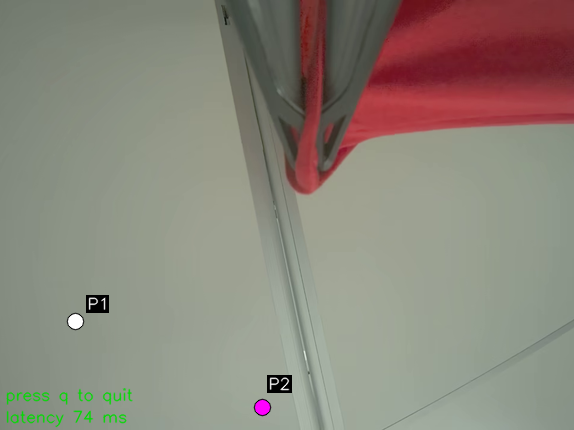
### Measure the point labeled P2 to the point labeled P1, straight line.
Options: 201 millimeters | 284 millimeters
284 millimeters

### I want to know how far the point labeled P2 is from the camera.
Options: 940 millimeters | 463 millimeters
463 millimeters

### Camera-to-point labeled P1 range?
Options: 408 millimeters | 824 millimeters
408 millimeters

